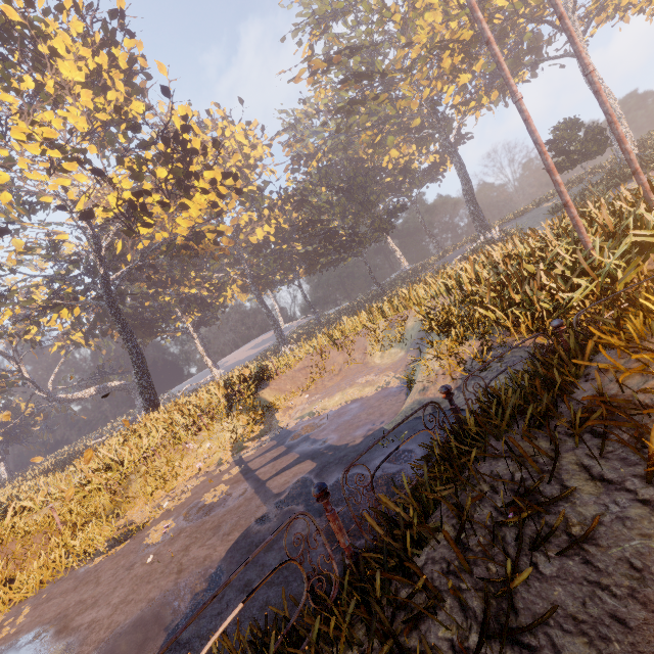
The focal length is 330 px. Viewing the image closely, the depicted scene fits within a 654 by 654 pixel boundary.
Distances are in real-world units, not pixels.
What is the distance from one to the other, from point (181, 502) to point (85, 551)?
255 cm

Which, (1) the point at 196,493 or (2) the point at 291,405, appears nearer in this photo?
(1) the point at 196,493

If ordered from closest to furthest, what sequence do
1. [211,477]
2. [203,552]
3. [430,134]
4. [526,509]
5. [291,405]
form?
[526,509] < [203,552] < [211,477] < [291,405] < [430,134]

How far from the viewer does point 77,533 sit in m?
9.91

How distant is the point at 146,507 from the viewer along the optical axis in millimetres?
9688

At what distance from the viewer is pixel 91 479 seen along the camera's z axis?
40.4 feet

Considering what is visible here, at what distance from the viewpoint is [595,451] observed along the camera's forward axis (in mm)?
2521

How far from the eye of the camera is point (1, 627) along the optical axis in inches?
267

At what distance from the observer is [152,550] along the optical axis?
7.06 m

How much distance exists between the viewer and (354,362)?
15891 mm

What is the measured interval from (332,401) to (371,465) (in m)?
6.13

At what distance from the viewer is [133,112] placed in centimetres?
2616

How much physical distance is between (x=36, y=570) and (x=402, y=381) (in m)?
11.2

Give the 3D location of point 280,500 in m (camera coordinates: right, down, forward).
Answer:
(-0.93, 3.47, 6.55)

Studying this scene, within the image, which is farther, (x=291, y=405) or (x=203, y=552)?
(x=291, y=405)

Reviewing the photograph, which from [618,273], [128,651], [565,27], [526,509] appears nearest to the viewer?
[526,509]

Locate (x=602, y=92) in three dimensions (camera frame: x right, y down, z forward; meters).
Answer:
(6.37, -5.43, 7.57)

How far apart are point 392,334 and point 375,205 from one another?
1071 inches

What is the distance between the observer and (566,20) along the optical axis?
7574mm

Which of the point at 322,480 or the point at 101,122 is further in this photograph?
the point at 101,122

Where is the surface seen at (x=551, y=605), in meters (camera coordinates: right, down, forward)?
(1.22, 1.51, 1.77)

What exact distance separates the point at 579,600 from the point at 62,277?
2937 centimetres

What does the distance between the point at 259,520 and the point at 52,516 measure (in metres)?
9.38
